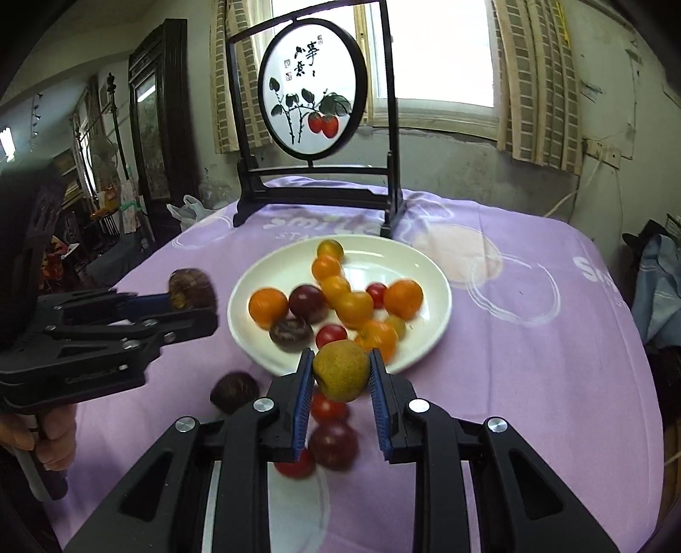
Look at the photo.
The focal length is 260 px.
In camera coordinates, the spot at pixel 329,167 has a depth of 46 cm.
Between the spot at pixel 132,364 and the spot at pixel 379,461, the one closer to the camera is the spot at pixel 132,364.
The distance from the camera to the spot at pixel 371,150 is 100 cm.
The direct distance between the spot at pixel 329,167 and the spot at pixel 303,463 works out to 47 cm.
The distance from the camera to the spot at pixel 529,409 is 18 cm.
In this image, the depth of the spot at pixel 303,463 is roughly 16 cm.
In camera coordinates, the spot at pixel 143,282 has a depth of 39 cm.
